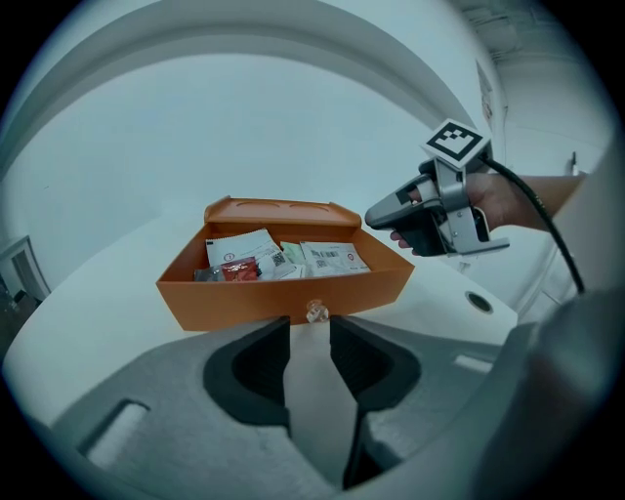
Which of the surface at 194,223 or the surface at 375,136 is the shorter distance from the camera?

the surface at 194,223

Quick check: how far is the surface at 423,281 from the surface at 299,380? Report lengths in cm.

28.3cm

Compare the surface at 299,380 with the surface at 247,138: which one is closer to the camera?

the surface at 299,380

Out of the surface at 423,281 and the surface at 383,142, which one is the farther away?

the surface at 383,142

